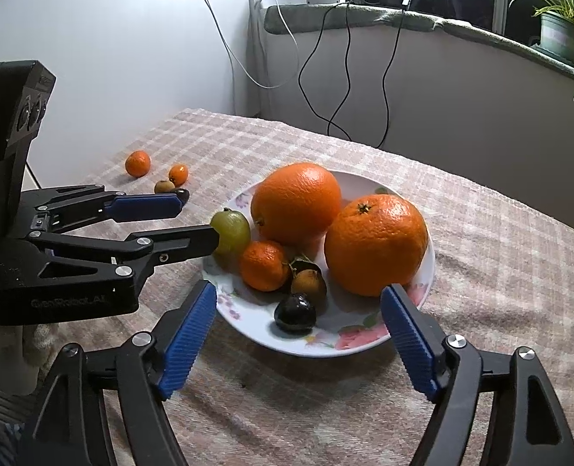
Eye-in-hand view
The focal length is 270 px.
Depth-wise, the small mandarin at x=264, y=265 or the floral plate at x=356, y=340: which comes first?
the floral plate
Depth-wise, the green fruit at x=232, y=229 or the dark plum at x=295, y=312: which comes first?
the dark plum
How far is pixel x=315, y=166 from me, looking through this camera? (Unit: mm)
~211mm
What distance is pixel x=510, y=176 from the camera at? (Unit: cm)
~45.7cm
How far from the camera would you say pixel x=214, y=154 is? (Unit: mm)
~361mm
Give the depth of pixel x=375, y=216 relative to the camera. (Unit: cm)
~16.3cm
